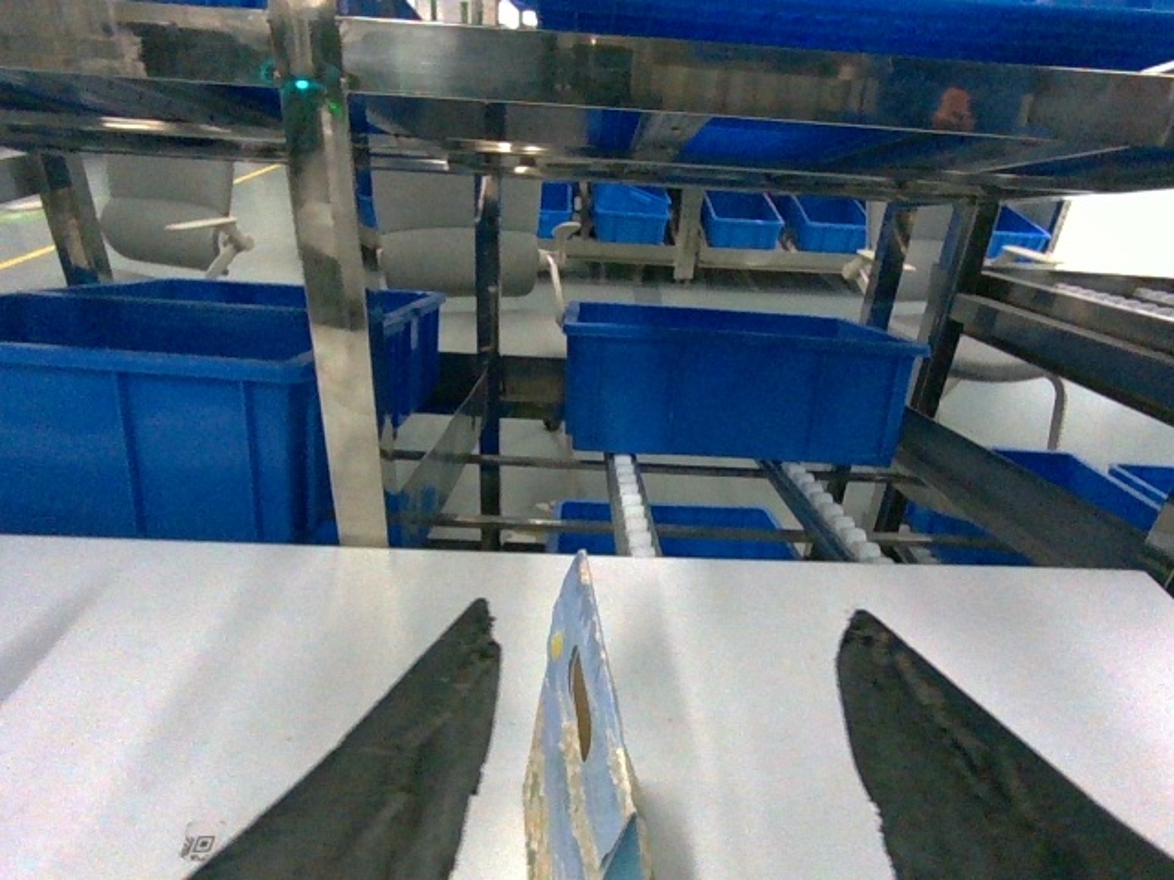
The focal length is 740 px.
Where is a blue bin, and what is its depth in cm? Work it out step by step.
Location: (666, 380)
Edges: (568, 374), (905, 395)
Size in pixels = √((905 - 568)² + (395 - 374)²) = 338 px
Physical size ≈ 43.9 cm
Distance = focal length × physical size / size in pixels = 740 × 43.9 / 338 = 96.1 cm
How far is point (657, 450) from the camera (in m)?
0.979
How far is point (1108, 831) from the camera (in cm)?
6.5
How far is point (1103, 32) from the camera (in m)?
0.407
